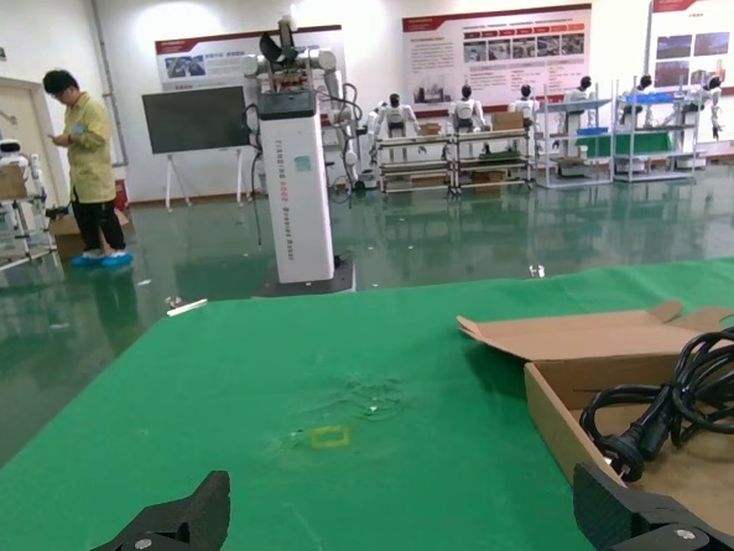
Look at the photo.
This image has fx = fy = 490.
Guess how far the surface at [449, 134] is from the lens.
Its depth is about 5739 millimetres.
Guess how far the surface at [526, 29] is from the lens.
Its depth is about 6122 millimetres.
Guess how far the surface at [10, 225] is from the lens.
Its depth is about 4417 millimetres.
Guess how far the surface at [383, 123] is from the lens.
Its depth is about 5740 millimetres.
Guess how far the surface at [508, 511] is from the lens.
Its depth is about 395 millimetres.
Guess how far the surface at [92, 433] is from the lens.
Its depth is about 552 millimetres.
